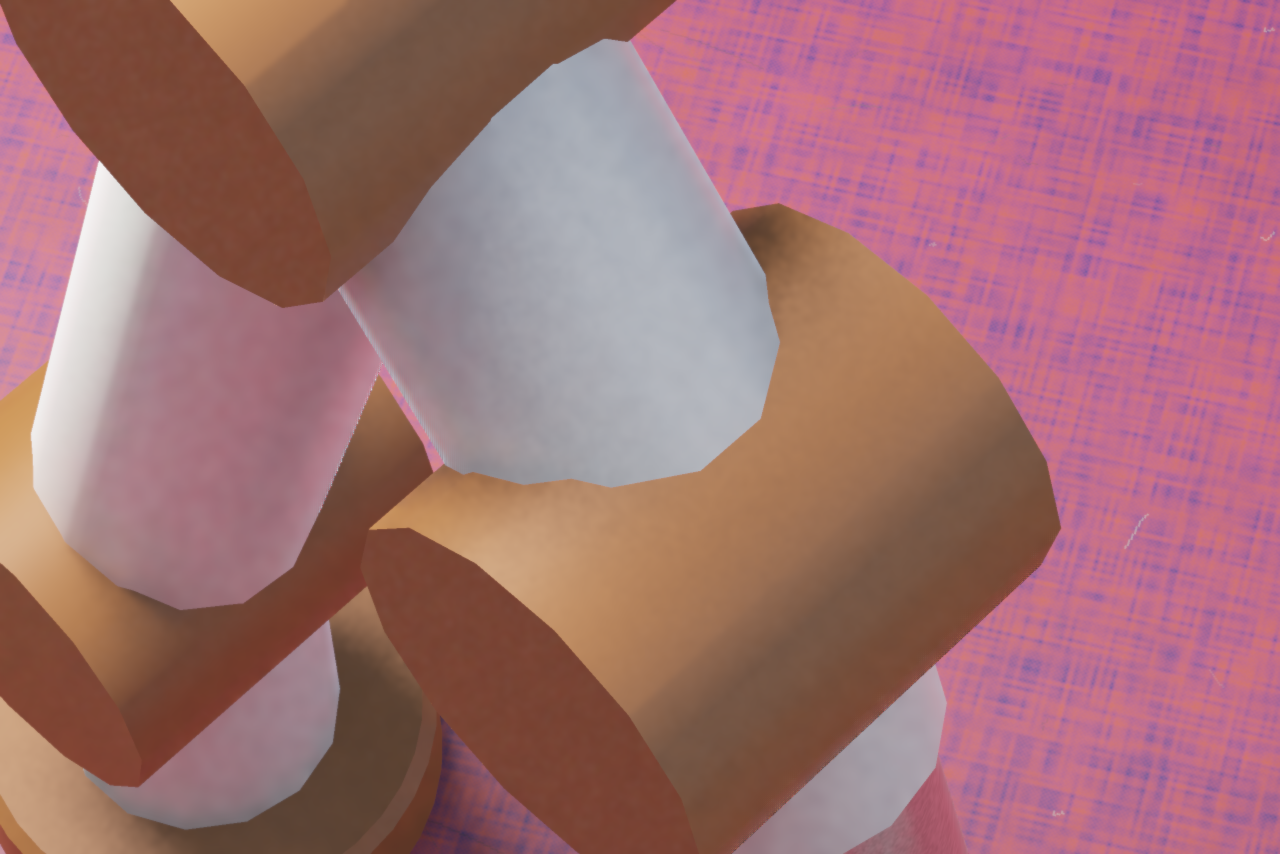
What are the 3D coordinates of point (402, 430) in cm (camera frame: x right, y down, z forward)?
(-6.5, 0.1, 151.6)

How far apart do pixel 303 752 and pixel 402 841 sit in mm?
46

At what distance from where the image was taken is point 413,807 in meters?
1.630

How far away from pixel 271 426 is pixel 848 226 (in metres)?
0.449

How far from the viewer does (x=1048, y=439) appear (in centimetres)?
171.8

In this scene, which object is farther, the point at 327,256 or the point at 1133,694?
the point at 1133,694

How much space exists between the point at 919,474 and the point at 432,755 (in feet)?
1.557

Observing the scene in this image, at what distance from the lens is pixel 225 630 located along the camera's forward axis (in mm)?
1498

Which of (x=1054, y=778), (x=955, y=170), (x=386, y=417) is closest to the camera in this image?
(x=386, y=417)

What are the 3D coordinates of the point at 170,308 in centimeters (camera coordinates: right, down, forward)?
(-11.0, -2.8, 128.4)

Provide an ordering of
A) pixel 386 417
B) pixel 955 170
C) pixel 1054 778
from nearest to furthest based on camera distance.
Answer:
pixel 386 417, pixel 1054 778, pixel 955 170

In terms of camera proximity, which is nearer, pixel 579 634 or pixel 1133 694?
pixel 579 634

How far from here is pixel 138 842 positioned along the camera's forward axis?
1.617m

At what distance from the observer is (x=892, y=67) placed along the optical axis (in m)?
1.792

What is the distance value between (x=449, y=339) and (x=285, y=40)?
9.1 cm

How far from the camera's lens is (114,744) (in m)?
1.509

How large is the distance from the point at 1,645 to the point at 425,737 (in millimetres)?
158

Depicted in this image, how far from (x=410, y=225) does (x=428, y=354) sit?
33 mm

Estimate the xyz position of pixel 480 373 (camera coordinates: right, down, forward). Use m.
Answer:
(-0.034, -0.011, 1.166)

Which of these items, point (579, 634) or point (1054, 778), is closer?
point (579, 634)

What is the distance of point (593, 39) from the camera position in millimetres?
1155

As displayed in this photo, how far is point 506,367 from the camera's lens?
1.164 metres

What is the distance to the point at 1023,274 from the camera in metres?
1.750
